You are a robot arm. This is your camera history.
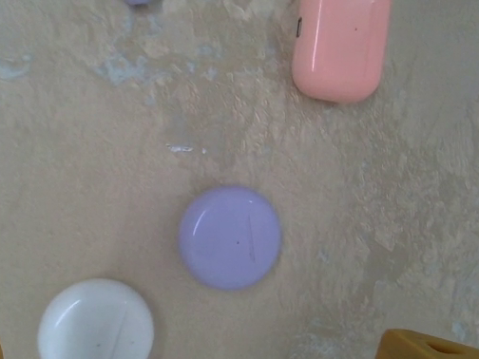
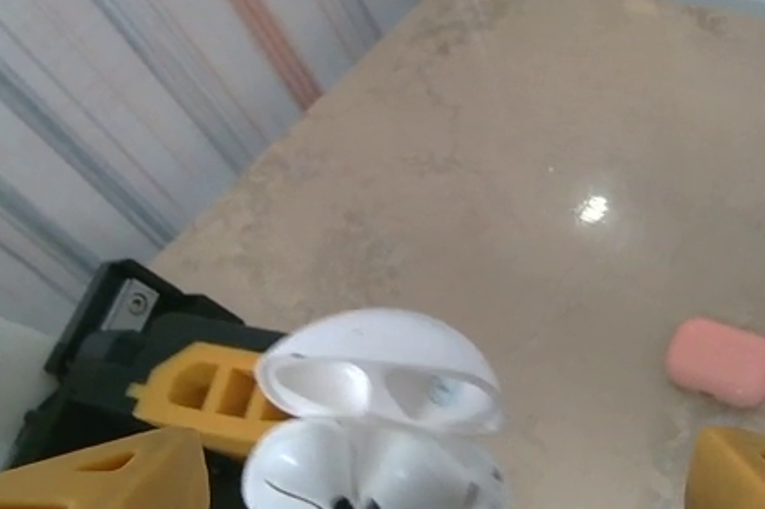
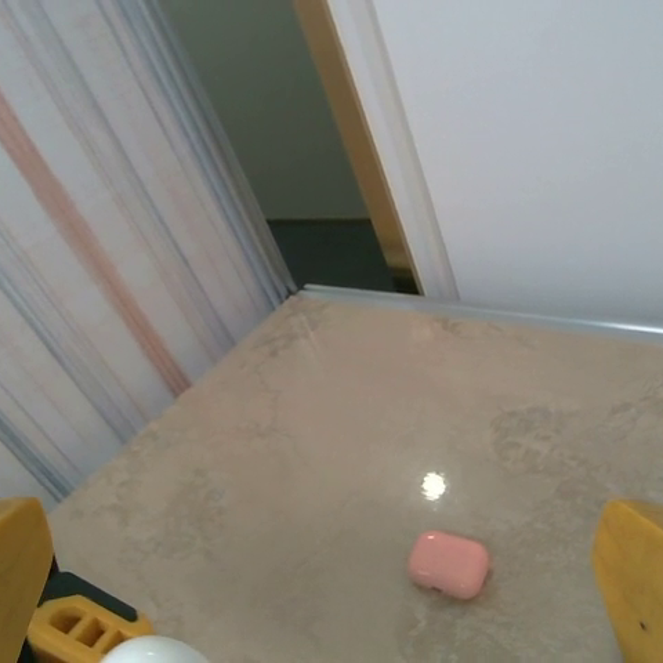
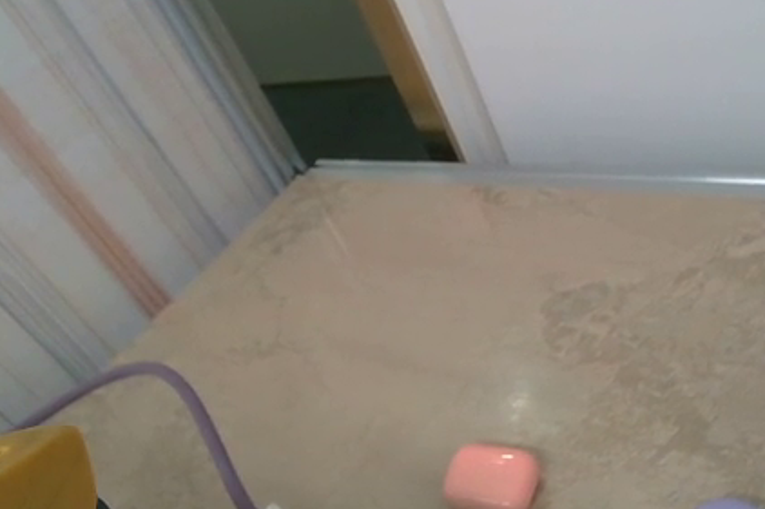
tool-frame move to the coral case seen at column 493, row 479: Right: 2.9 centimetres, down: 28.0 centimetres, forward: 25.1 centimetres.
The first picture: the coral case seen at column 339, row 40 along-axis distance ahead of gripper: 11.8 centimetres.
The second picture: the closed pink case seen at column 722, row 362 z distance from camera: 41.5 centimetres.
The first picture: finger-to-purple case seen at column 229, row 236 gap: 7.8 centimetres.
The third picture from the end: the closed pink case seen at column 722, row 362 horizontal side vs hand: Right.
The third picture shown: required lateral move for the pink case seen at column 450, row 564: Right.
